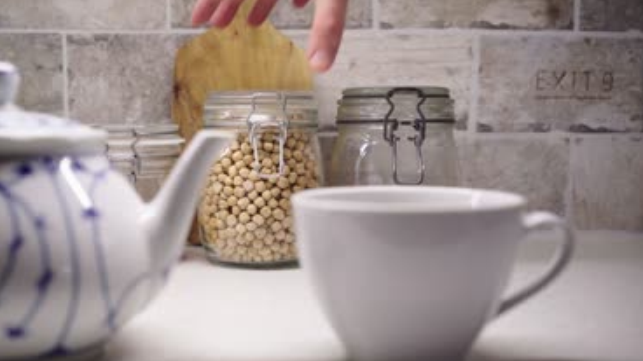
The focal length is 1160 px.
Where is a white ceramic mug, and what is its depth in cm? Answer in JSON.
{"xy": [414, 267], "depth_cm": 54.9}
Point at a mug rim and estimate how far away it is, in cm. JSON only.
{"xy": [401, 208], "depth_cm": 54.8}
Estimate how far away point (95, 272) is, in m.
0.554
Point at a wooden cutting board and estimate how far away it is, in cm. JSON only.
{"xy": [235, 68], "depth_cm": 95.0}
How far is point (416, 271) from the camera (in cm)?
55.0
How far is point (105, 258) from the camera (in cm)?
55.8
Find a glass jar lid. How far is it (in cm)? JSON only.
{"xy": [395, 105], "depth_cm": 89.0}
